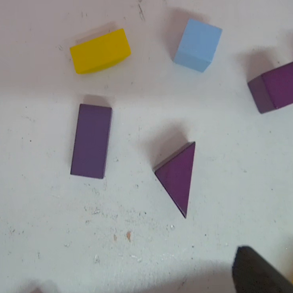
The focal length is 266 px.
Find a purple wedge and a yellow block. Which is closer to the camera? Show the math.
Purple wedge: at (177, 175), depth: about 21.3 cm
Yellow block: at (100, 50), depth: about 24.5 cm
Depths: 21.3 < 24.5
Answer: purple wedge
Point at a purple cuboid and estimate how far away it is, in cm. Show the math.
Location: (90, 141)
Opposite edges: (74, 139), (108, 143)
Size in the image = sqrt((108 - 74)^2 + (143 - 139)^2) = 34 px
Physical size: about 3.0 cm
Distance from the camera = focal length * physical size / size in the image = 266 * 3.0 / 34 = 23.5 cm
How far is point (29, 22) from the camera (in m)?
0.271
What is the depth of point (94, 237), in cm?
24.0
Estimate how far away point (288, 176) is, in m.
0.232
